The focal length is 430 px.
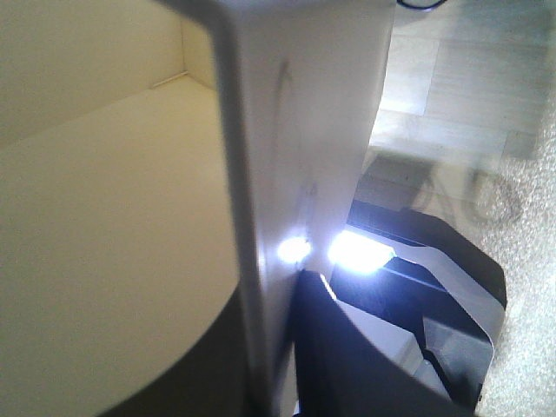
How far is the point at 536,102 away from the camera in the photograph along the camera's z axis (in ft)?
2.271

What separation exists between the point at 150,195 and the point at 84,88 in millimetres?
124

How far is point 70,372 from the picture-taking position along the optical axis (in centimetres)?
19.4

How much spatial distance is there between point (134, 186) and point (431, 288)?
1.661ft

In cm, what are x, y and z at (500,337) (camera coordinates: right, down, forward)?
(42.1, 27.1, 82.2)

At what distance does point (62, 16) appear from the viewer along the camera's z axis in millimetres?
328

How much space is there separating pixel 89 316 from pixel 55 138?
0.196 m

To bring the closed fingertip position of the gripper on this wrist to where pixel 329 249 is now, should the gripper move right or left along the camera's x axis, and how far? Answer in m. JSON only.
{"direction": "right", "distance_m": 0.025}

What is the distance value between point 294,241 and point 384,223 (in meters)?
0.712

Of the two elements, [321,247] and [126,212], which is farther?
[126,212]

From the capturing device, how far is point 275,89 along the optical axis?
75mm

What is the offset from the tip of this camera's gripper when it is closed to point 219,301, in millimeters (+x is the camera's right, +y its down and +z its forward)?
(-35, 34, 138)

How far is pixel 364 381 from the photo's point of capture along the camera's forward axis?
0.222ft

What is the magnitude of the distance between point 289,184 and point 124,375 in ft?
0.537

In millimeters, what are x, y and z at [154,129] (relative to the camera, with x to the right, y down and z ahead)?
(-115, -60, 400)

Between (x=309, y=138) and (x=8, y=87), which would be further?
(x=8, y=87)

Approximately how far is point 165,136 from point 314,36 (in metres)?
0.323

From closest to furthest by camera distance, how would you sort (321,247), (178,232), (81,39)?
(321,247) → (178,232) → (81,39)

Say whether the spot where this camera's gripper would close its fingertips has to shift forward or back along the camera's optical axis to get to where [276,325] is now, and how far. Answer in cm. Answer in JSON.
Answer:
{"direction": "back", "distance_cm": 2.6}

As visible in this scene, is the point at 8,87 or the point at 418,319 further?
the point at 418,319

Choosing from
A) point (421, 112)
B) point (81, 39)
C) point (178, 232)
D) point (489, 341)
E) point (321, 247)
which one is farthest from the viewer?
point (421, 112)

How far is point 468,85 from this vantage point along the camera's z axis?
739 mm

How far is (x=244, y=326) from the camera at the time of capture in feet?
0.282

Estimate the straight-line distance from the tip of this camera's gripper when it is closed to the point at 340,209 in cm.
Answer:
11.0

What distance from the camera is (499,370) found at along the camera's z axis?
2.559ft

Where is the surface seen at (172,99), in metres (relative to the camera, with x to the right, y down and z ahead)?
(-0.108, -0.097, 0.440)

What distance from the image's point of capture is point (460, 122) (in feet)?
2.480
